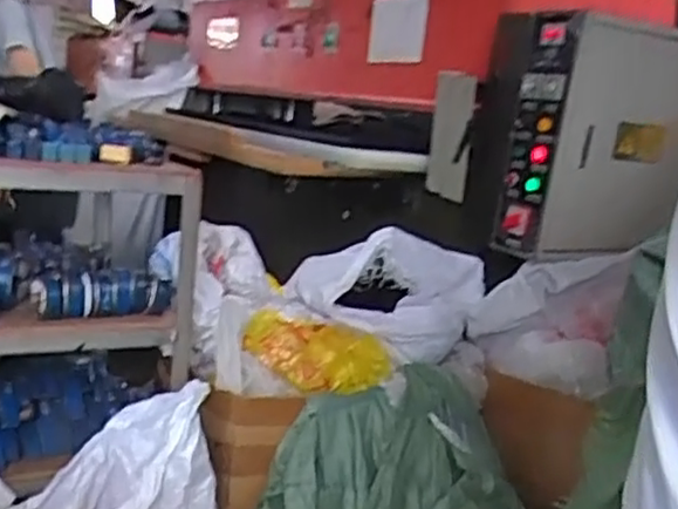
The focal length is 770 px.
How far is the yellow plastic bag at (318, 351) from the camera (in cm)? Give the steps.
Endpoints: (241, 340), (392, 374)
True size: about 32.6 cm
Size in the image = sqrt((392 - 241)^2 + (374 - 340)^2) = 155 px
Depth = focal length * true size / size in the image = 770 * 32.6 / 155 = 161.9 cm
